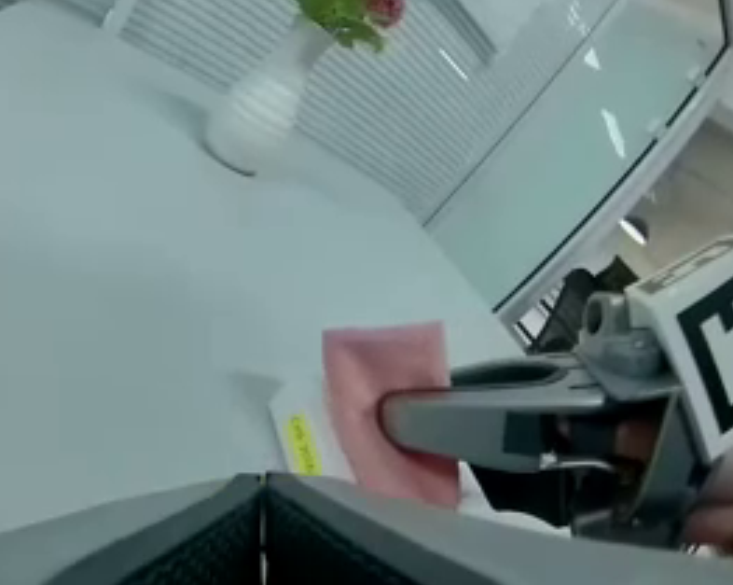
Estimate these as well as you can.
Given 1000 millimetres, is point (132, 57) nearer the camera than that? Yes.
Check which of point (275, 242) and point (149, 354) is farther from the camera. Point (275, 242).
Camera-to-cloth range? Approximately 219 millimetres.
